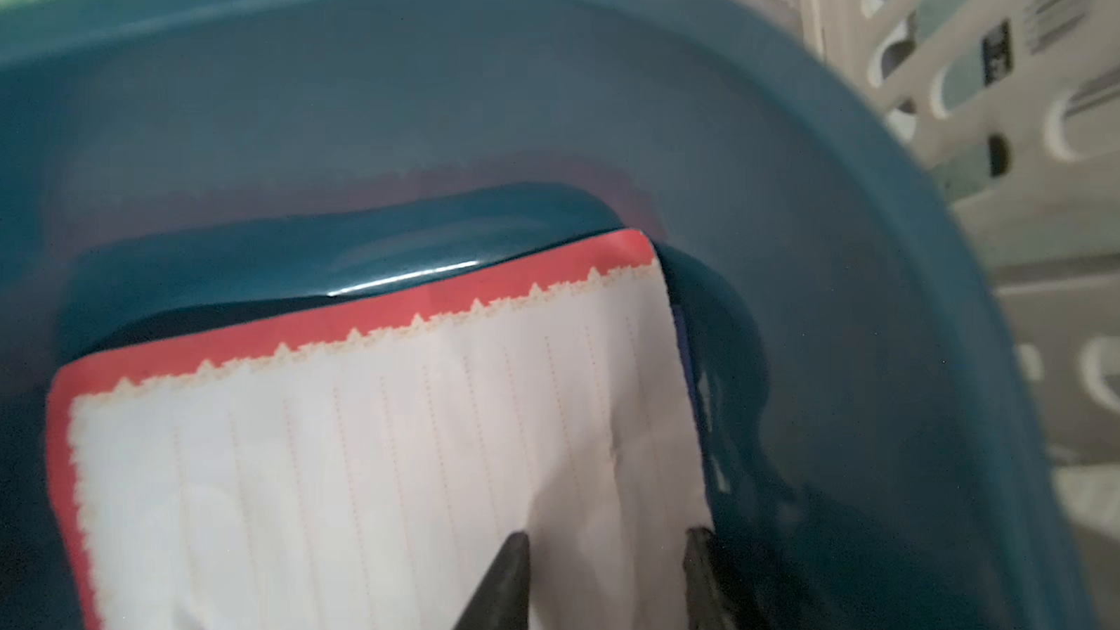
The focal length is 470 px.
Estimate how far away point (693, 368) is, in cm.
9.8
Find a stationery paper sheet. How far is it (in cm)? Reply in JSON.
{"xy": [300, 470], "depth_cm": 9.1}
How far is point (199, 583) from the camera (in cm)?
8.9
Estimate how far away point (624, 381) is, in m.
0.10
